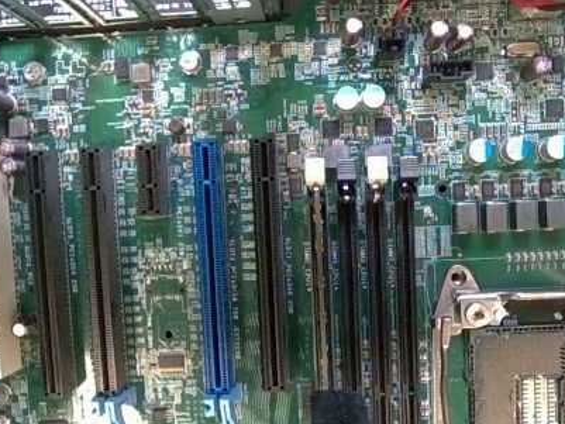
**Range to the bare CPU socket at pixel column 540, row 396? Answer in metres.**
around 0.196 m

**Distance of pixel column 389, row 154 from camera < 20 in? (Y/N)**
Y

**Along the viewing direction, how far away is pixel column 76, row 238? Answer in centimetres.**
around 21.0 cm

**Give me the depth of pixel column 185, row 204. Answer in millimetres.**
around 208 mm

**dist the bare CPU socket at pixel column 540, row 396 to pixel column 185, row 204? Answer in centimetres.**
around 14.9 cm

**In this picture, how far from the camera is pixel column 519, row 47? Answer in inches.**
around 7.9 in

